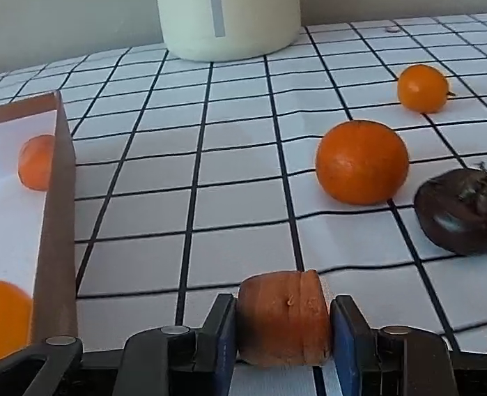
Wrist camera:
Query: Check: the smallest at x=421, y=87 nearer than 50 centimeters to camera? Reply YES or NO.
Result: YES
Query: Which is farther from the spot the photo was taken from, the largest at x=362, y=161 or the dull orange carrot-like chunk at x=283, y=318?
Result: The largest
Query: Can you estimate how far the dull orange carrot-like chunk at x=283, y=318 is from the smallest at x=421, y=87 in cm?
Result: About 21.6 centimeters
